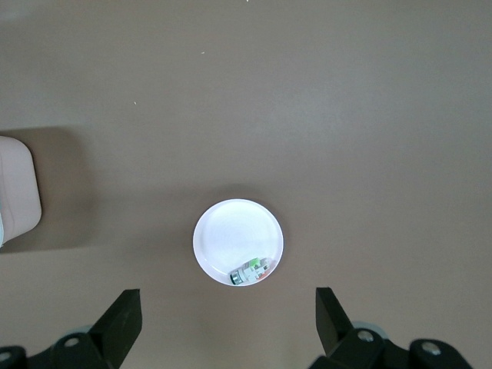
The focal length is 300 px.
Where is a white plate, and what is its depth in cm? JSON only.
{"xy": [223, 231], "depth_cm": 61.9}
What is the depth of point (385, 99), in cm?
57.4
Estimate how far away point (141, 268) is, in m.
0.639
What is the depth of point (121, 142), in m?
0.604
